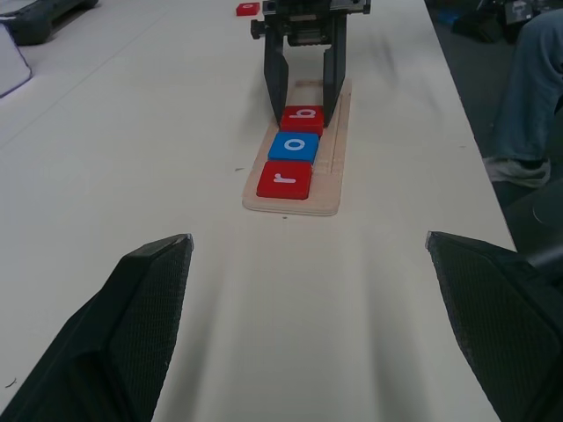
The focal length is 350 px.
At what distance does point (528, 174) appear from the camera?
1.023 meters

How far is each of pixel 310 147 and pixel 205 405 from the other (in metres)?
0.164

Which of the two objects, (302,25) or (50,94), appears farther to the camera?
(50,94)

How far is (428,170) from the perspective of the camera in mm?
223

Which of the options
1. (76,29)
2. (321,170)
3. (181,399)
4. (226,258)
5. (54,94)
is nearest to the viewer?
(181,399)

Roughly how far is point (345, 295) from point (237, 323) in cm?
5.3

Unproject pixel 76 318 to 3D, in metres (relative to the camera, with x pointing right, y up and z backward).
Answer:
(-0.038, -0.020, -0.064)

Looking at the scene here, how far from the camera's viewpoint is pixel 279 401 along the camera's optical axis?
139 millimetres

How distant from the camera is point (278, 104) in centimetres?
26.5

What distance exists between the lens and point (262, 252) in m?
0.190

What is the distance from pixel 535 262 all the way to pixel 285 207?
257 millimetres

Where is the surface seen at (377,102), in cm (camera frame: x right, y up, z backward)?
(7.9, 9.0, -28.3)

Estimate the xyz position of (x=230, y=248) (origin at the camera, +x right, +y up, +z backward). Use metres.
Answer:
(-0.028, -0.020, -0.194)

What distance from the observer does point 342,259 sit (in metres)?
0.182

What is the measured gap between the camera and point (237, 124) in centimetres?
27.6

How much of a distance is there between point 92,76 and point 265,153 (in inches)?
9.94

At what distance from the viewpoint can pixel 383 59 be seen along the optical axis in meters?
0.338

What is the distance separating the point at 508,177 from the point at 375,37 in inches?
35.48

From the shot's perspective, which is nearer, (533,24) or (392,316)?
(392,316)

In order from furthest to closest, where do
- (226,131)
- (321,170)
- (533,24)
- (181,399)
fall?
(533,24), (226,131), (321,170), (181,399)

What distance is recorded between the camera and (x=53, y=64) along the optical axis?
0.406 m

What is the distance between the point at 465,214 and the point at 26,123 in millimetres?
367

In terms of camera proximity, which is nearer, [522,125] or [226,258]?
[226,258]
